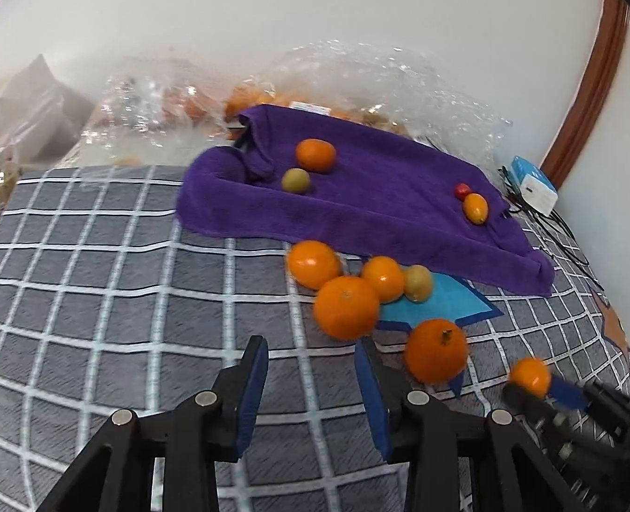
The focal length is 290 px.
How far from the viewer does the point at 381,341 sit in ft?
0.583

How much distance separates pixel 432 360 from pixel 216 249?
0.161m

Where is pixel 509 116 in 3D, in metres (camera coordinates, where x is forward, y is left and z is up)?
(0.472, -0.429, 0.314)

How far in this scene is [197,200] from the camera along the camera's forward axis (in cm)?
19.3

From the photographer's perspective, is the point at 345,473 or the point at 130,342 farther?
the point at 130,342

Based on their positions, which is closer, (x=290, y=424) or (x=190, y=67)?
(x=290, y=424)

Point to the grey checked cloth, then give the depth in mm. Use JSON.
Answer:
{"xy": [106, 273], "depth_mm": 160}

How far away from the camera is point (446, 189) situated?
0.353 metres

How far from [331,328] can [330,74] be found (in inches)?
15.17

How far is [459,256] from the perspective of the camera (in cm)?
22.4

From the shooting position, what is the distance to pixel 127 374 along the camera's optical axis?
12.2cm

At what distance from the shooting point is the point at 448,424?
61 millimetres

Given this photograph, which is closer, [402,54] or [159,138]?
[159,138]

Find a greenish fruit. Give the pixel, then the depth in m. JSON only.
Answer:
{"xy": [418, 282], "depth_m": 0.195}

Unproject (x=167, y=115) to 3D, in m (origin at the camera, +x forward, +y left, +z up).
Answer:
(0.265, 0.164, 0.161)

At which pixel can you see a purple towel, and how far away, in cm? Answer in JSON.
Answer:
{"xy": [386, 226], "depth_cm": 20.8}

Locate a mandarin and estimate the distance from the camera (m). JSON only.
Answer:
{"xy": [314, 154], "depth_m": 0.276}

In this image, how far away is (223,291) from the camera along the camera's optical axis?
0.578 feet

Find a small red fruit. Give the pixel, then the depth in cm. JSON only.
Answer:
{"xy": [462, 190], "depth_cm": 33.2}

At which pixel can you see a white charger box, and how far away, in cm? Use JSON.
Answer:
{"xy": [533, 185], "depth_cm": 42.6}

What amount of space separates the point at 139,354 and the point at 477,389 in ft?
0.722

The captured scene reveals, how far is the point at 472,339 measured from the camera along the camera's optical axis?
0.641 feet

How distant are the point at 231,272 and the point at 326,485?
14.3cm
